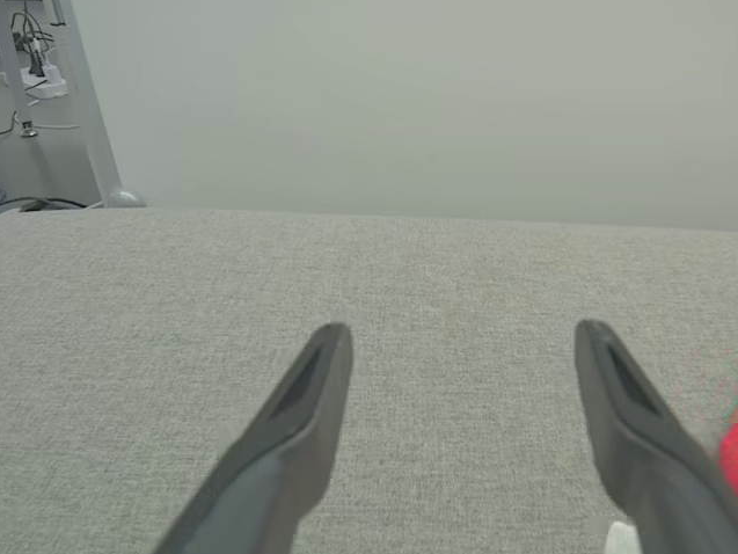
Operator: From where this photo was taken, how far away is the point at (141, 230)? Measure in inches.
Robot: Somewhere near 15.7 inches.
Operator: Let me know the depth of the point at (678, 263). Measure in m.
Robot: The camera is 0.344 meters from the point at (678, 263).
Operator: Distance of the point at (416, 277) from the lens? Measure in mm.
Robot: 329 millimeters, roughly.
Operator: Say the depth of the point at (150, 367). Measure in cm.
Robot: 27.1 centimeters, roughly.
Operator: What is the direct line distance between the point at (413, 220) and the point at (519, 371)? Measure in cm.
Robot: 17.9 centimeters
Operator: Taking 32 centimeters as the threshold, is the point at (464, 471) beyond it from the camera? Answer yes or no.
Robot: No.
